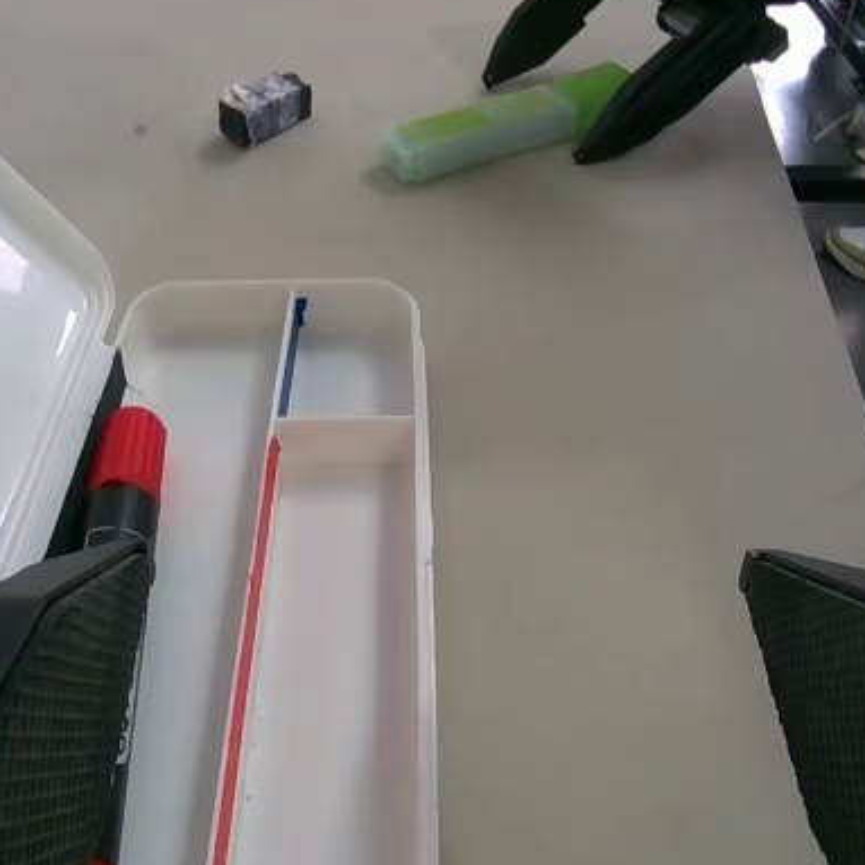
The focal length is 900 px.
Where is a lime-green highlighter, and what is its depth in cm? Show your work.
Location: (529, 118)
Edge pixels: (499, 96), (516, 152)
Span in pixels = sqrt((516 - 499)^2 + (152 - 96)^2) = 59 px
Actual span ≈ 2.1 cm
Distance = focal length * actual span / span in pixels = 900 * 2.1 / 59 = 32.0 cm
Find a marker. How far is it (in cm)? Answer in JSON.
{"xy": [123, 509], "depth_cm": 19.6}
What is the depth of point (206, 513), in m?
0.22
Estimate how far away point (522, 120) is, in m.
0.32
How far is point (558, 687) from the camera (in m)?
0.19
